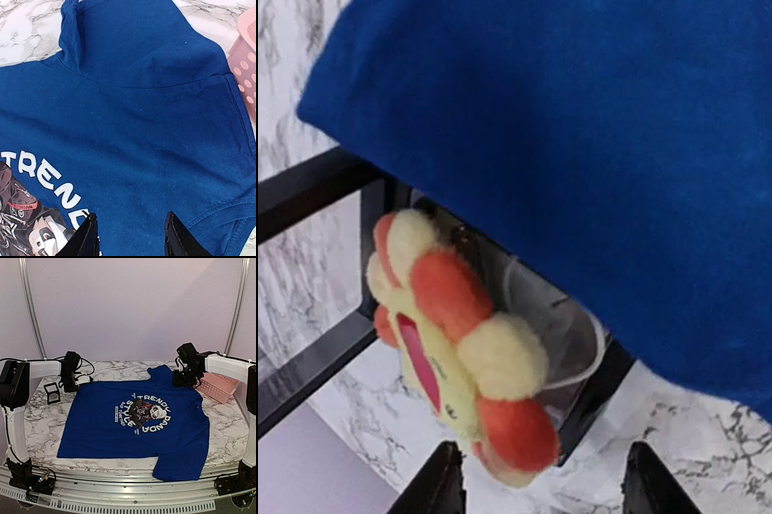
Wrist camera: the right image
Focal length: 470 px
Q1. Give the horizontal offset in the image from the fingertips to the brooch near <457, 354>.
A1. left by 16 mm

